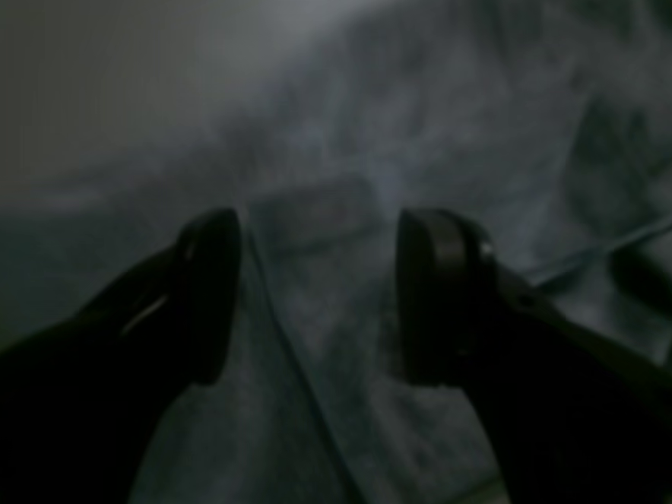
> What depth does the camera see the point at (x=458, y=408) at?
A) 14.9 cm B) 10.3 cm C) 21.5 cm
A) 14.9 cm
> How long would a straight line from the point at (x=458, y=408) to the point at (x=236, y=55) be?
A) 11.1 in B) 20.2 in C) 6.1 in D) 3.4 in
C) 6.1 in
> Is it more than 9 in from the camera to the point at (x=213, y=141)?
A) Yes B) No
B) No
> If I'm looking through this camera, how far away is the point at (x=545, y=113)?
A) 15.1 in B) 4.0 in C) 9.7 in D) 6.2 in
D) 6.2 in
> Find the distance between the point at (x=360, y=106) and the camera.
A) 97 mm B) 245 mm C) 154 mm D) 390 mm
C) 154 mm
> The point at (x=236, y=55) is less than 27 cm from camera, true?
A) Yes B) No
A) Yes
